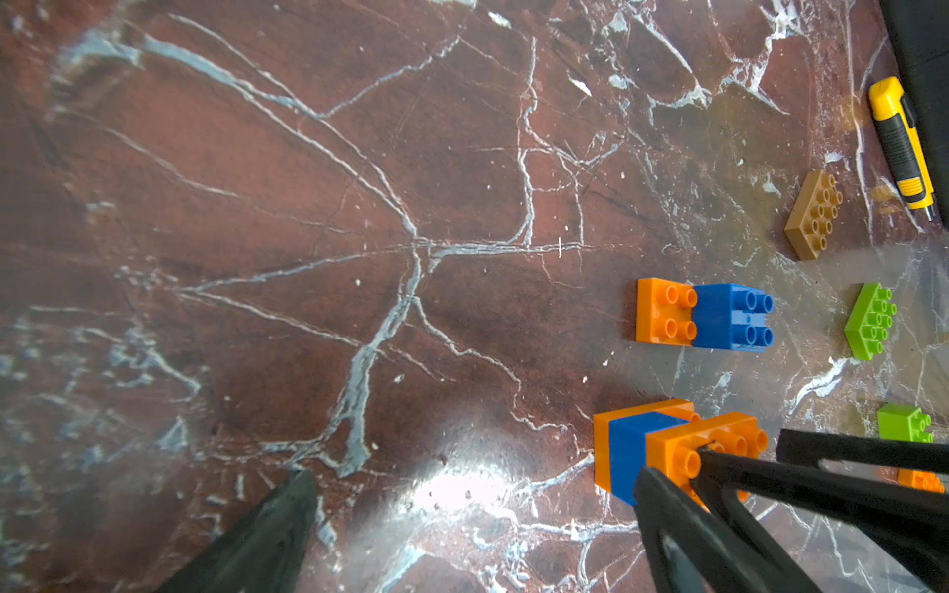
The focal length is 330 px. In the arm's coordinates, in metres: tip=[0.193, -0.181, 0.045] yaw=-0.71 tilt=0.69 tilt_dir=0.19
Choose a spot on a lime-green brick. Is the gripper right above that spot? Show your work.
Lime-green brick: at (861, 338)
Spot straight below the gripper: (429, 441)
Error right in the image ≈ 0.374 m
Error up in the image ≈ 0.025 m
Image right, in the arm's axes = (cos(yaw), sin(yaw)) = (cos(-0.71), sin(-0.71)) = (0.758, -0.652)
Image up, in the arm's axes = (-sin(yaw), cos(yaw)) = (0.652, 0.758)
Move = error right · image right + error up · image up = 0.374 · (0.758, -0.652) + 0.025 · (0.652, 0.758) = (0.300, -0.225) m
Goal = tip + move = (0.193, -0.181) + (0.300, -0.225) = (0.493, -0.406) m
Length of the move = √(0.300² + (-0.225)²) = 0.375 m
Lined up (within 0.02 m)? 0.375 ≥ 0.02, so no
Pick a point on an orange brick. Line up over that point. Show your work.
Orange brick: at (667, 301)
Spot straight below the gripper: (429, 441)
Error right in the image ≈ 0.120 m
Error up in the image ≈ 0.050 m
Image right, in the arm's axes = (cos(yaw), sin(yaw)) = (cos(-0.71), sin(-0.71)) = (0.758, -0.652)
Image up, in the arm's axes = (-sin(yaw), cos(yaw)) = (0.652, 0.758)
Move = error right · image right + error up · image up = 0.120 · (0.758, -0.652) + 0.050 · (0.652, 0.758) = (0.124, -0.040) m
Goal = tip + move = (0.193, -0.181) + (0.124, -0.040) = (0.317, -0.221) m
Length of the move = √(0.124² + (-0.040)²) = 0.130 m
Lined up already (within 0.02 m)? 0.130 ≥ 0.02, so no
